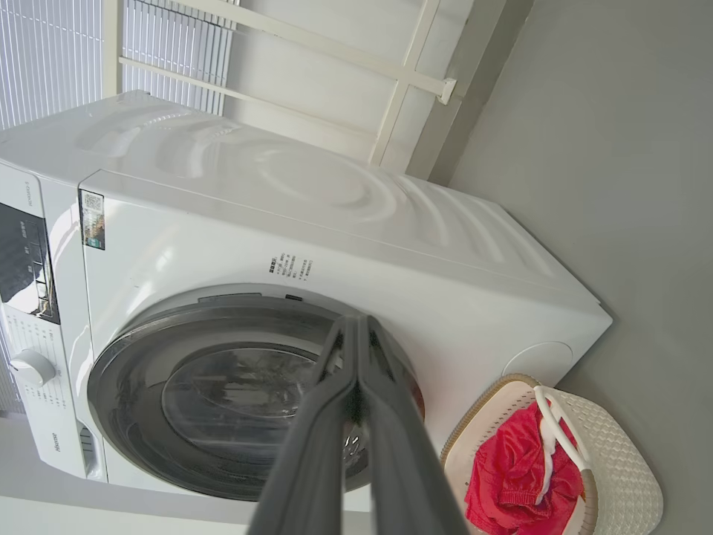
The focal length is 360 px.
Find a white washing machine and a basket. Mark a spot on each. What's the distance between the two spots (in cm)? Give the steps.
White washing machine: at (188, 235), depth: about 40.8 cm
Basket: at (624, 493), depth: about 38.2 cm
Difference across the image: about 55.7 cm
Depth difference = 40.8 - 38.2 = 2.6 cm
Total distance = sqrt(difference across the image^2 + depth difference^2) = sqrt(55.7^2 + 2.6^2) = 55.8 cm
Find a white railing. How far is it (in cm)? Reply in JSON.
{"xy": [402, 71], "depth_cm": 114.5}
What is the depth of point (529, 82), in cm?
90.6
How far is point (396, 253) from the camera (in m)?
0.468
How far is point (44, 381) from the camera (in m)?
0.517
